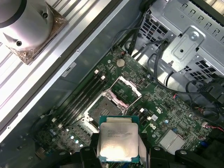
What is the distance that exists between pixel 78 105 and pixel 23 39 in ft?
0.664

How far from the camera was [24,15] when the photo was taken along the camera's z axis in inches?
11.01

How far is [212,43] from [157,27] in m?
0.104

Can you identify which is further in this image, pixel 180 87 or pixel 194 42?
pixel 180 87

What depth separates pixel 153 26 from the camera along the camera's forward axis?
286mm

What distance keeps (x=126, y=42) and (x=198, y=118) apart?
0.255 meters

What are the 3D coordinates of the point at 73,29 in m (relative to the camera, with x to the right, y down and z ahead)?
(-0.101, -0.148, 0.369)

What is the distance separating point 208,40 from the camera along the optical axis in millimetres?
254

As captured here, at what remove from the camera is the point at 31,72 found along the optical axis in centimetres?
36.6

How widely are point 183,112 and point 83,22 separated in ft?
1.118

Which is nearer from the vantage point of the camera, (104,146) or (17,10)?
(104,146)

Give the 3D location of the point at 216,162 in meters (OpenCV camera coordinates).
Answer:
(0.195, 0.142, 0.255)

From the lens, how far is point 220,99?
253mm

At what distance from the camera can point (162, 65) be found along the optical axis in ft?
1.143

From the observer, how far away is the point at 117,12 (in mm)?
191

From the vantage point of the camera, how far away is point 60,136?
32.7 centimetres

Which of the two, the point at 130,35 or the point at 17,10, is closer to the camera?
the point at 17,10

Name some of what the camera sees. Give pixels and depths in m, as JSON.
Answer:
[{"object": "cpu cover", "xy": [133, 86], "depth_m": 0.330}]
